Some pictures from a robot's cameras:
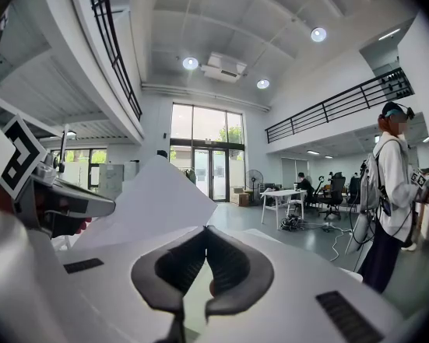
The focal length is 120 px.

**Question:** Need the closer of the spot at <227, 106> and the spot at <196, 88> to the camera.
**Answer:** the spot at <196, 88>

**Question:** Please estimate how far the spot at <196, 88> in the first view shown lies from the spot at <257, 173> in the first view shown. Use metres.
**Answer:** around 4.78 m

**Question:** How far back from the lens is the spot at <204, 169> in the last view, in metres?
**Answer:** around 5.33 m

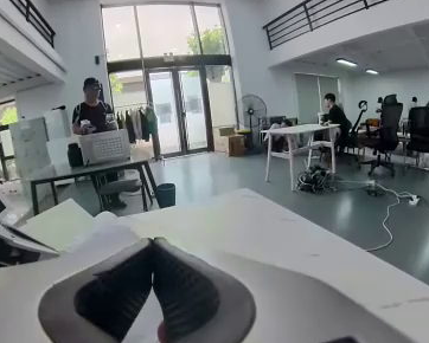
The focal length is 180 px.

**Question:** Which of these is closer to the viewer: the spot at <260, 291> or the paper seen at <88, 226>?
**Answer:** the spot at <260, 291>

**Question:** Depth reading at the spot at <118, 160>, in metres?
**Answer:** around 1.49 m

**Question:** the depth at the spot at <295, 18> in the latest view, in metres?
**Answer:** around 4.25 m

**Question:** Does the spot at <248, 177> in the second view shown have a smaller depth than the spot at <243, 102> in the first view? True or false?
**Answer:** true

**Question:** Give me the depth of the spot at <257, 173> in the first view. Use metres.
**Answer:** around 5.11 m

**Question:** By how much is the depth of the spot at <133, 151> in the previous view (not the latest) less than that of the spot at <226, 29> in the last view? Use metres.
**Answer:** 0.80 m

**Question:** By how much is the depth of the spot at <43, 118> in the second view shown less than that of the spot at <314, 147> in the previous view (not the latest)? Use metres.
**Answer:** 2.15 m

